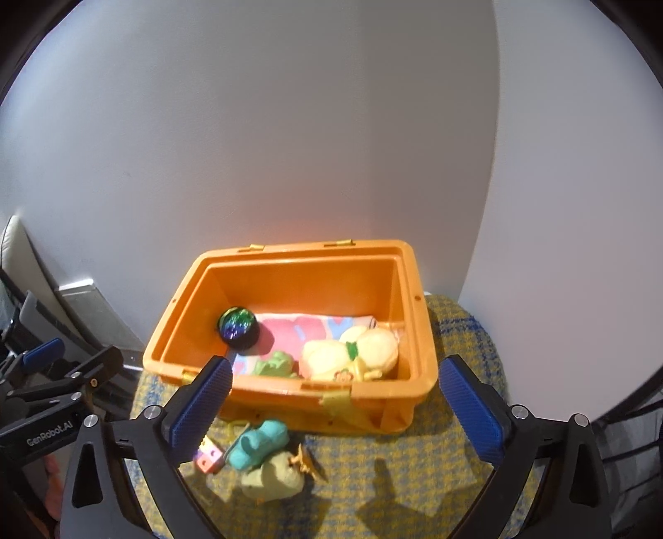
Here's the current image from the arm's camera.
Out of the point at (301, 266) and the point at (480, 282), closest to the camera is the point at (301, 266).
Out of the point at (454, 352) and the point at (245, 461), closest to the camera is the point at (245, 461).
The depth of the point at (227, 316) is 33.4 cm.
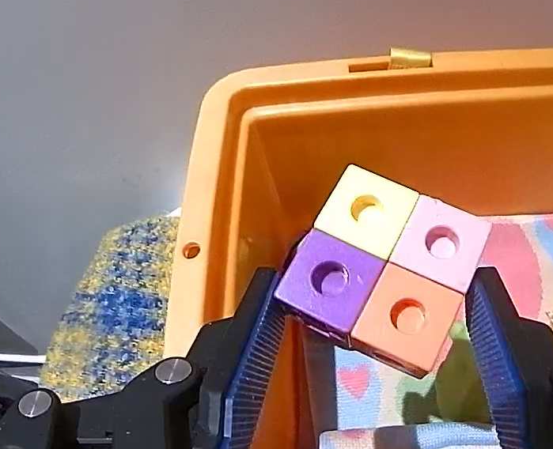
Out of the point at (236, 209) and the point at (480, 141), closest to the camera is the point at (236, 209).
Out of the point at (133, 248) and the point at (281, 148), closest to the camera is the point at (281, 148).
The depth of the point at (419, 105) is 21.2 cm.
